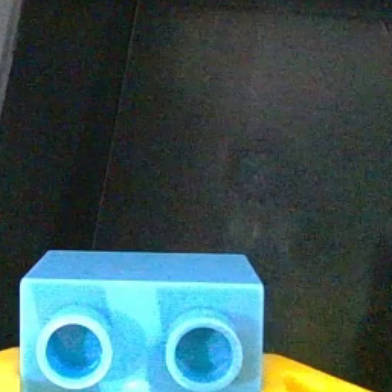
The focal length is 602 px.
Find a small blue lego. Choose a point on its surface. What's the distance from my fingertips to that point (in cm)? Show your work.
Where the fingertips would meet: at (139, 387), depth: about 9.3 cm
Small blue lego: at (139, 382), depth: about 6.9 cm
Forward = object depth - fingertip depth = 6.9 - 9.3 = -2.4 cm
Right of the fingertips: about 0.0 cm
Down from the fingertips: about -1.0 cm
Straight-line distance = sqrt(forward^2 + right^2 + down^2) = sqrt((-2.4)^2 + 0.0^2 + (-1.0)^2) = 2.6 cm
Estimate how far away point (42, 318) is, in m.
0.070
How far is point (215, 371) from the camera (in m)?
0.070
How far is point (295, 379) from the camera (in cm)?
8.0
